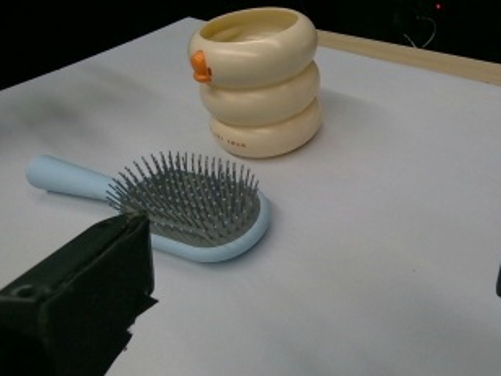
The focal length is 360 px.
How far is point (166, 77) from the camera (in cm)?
46.5
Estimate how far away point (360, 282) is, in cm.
21.1
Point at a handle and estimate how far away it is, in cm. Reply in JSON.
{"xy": [56, 174], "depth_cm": 29.0}
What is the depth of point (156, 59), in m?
0.514
